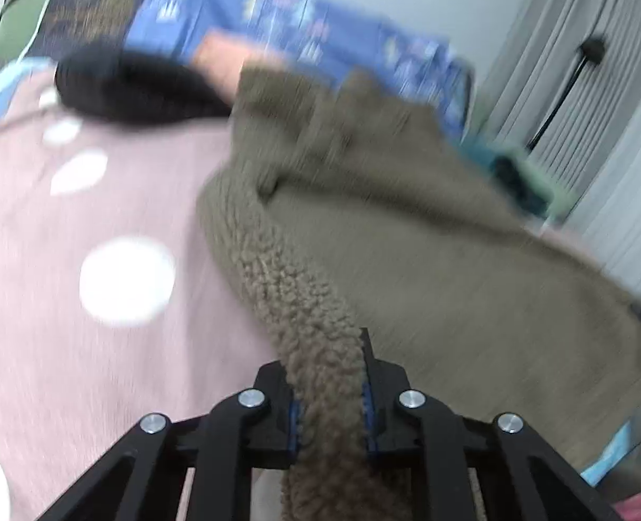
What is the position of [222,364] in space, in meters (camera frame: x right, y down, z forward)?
(-0.061, 0.064, 0.185)

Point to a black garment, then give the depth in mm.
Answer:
(130, 89), 321 mm

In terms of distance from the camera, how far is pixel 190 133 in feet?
1.307

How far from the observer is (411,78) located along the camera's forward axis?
1211 millimetres

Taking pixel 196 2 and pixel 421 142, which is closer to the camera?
pixel 421 142

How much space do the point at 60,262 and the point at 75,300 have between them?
0.142ft

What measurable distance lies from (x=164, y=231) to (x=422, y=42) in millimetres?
1459

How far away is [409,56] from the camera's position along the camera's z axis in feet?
3.849

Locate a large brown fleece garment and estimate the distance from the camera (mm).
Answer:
(382, 216), 339 mm

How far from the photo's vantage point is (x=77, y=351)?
5.98 inches

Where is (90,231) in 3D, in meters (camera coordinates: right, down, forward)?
(-0.195, -0.024, 0.221)

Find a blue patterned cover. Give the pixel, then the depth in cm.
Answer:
(288,21), 98.0 cm

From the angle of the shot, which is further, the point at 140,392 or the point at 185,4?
the point at 185,4

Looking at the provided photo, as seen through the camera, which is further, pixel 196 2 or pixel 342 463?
pixel 196 2

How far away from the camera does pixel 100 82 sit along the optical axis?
0.296 m

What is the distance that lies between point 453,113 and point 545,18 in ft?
3.185

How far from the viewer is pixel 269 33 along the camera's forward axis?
0.975 meters

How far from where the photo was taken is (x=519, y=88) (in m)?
1.376

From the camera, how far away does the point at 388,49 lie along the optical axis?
44.97 inches

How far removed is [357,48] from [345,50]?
0.056m
